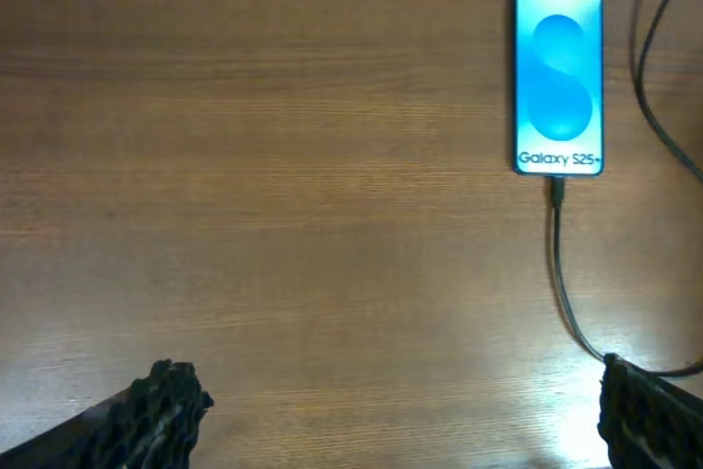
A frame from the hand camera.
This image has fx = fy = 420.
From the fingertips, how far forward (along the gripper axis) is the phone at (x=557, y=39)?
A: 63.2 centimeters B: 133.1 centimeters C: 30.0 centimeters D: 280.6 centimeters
C
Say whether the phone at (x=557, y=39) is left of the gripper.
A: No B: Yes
A
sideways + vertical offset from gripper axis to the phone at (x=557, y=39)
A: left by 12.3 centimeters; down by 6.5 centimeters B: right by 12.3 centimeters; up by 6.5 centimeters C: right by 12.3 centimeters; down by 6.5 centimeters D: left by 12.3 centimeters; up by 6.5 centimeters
B
